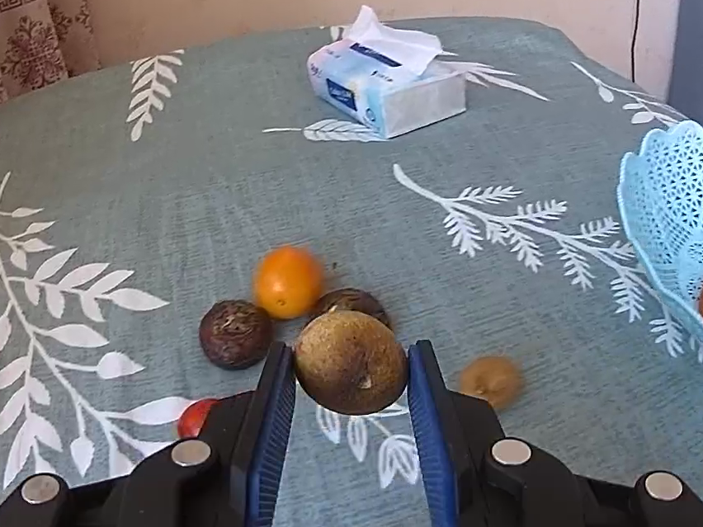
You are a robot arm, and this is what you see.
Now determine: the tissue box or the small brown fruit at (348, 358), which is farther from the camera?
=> the tissue box
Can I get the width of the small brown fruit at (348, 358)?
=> approximately 0.9 inches
